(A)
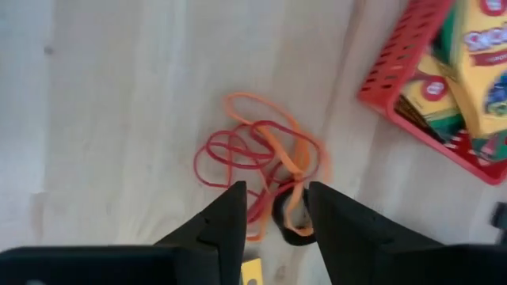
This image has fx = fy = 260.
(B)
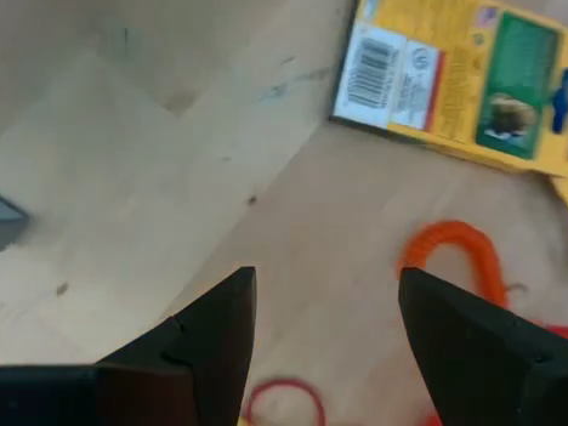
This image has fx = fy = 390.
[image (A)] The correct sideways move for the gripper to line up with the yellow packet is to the right.
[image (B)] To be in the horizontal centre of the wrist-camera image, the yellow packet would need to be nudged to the left.
